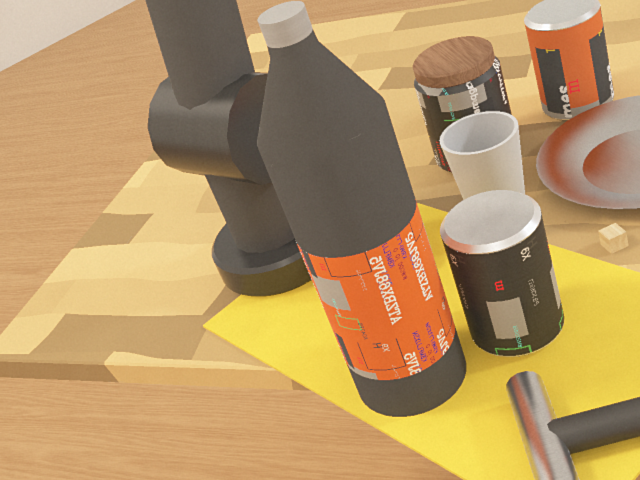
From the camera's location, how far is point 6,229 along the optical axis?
8.532ft

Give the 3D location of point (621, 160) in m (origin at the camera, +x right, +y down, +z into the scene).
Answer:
(0.282, -0.074, 0.870)

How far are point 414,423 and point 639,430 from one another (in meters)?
0.162

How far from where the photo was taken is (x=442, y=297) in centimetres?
67.3

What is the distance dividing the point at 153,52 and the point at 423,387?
2.903 metres

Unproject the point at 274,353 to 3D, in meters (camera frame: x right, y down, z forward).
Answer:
(-0.039, 0.098, 0.806)

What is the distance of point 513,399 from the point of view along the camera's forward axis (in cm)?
65.0

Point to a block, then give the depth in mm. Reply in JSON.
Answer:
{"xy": [613, 238], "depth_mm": 768}

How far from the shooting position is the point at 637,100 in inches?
36.25

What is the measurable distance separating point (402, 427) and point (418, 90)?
0.360 meters

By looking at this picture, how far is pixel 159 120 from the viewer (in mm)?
826

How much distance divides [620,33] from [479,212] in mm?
505

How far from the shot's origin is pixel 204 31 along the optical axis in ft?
2.503

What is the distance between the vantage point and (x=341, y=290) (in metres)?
0.634

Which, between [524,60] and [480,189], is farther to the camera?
[524,60]

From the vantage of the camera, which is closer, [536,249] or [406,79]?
[536,249]

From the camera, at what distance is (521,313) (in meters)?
0.682

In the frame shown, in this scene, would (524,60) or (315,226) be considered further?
(524,60)
